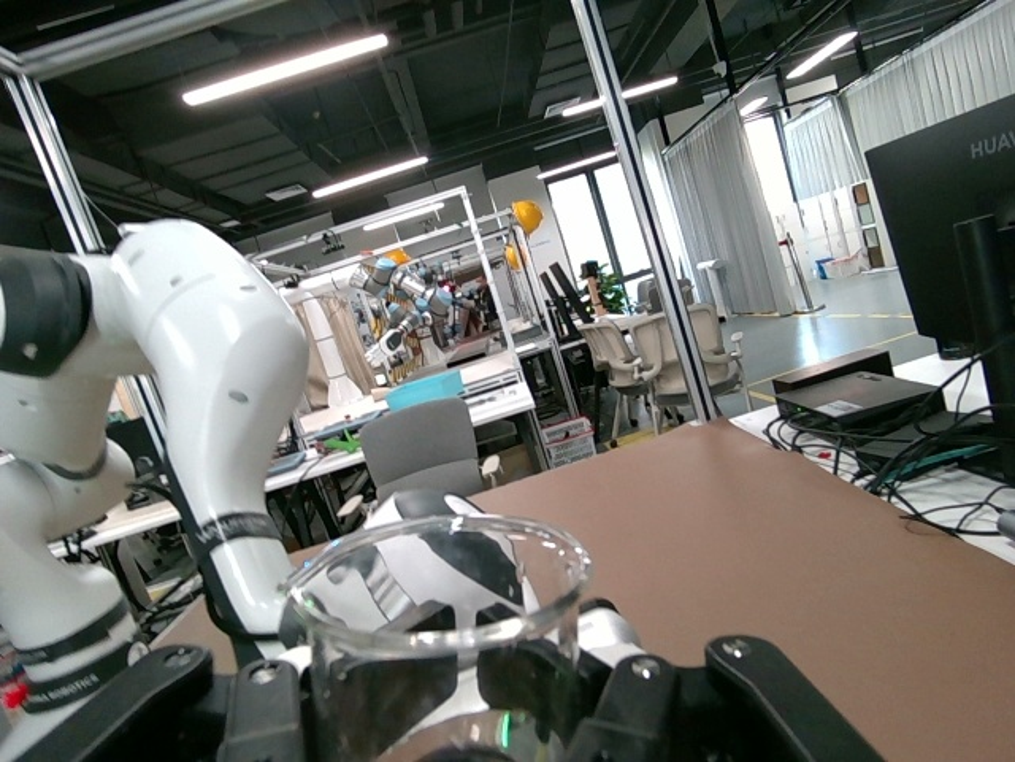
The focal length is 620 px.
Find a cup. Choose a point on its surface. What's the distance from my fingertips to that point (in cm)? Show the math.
Where the fingertips would meet: at (470, 607), depth: about 16.4 cm
Cup: at (441, 619), depth: about 13.5 cm
Ahead = object depth - fingertip depth = 13.5 - 16.4 = -2.9 cm
Right of the fingertips: about -0.4 cm
Down from the fingertips: about -0.8 cm
Total distance = sqrt(ahead^2 + right^2 + down^2) = sqrt((-2.9)^2 + (-0.4)^2 + (-0.8)^2) = 3.0 cm
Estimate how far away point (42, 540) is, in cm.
65.8
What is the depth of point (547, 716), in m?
0.09
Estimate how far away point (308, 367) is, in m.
0.49
